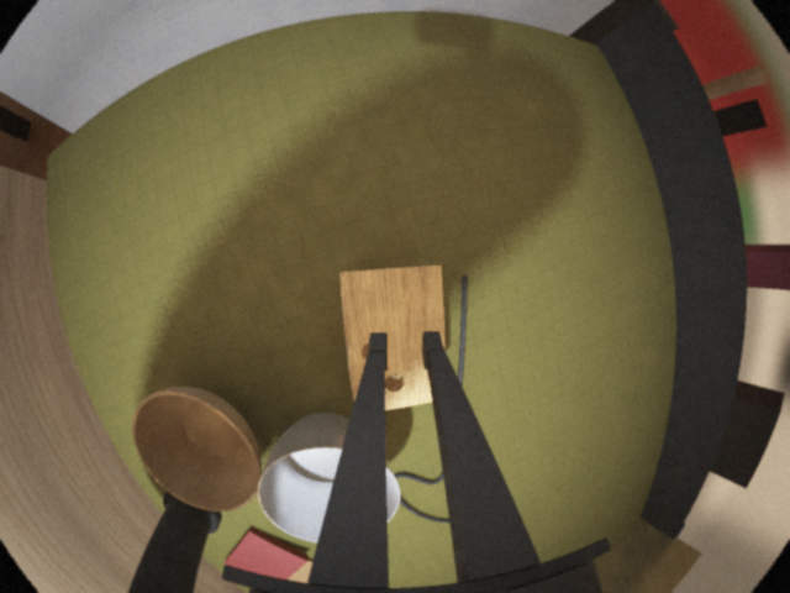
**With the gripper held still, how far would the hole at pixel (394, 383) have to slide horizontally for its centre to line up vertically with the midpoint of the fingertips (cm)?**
approx. 5.4 centimetres

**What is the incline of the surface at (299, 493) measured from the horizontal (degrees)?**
approx. 77°

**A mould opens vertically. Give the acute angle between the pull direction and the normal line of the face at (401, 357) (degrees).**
approx. 0°

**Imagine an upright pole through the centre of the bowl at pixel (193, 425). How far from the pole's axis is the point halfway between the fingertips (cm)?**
approx. 23.5 centimetres

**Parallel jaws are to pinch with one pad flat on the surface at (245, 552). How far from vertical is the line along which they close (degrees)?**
approx. 9°

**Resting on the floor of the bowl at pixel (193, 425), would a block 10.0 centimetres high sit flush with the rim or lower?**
no

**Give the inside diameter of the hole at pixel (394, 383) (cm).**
approx. 1.7 centimetres

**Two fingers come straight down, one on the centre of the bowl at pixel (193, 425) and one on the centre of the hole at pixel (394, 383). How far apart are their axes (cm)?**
approx. 21.9 centimetres

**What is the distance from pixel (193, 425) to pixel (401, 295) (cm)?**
approx. 28.6 centimetres

